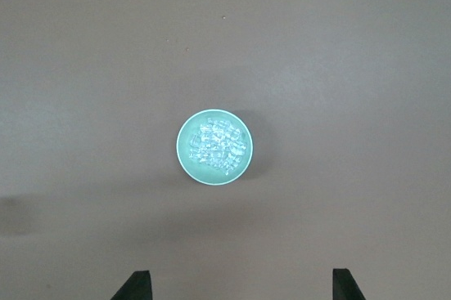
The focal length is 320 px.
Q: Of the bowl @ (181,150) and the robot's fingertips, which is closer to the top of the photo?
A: the bowl @ (181,150)
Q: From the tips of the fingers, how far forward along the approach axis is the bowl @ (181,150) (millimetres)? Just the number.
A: 417
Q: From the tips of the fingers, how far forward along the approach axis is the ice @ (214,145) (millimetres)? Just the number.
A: 428
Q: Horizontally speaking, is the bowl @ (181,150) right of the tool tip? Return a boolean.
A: false
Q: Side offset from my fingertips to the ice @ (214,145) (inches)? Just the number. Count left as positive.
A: 3.0
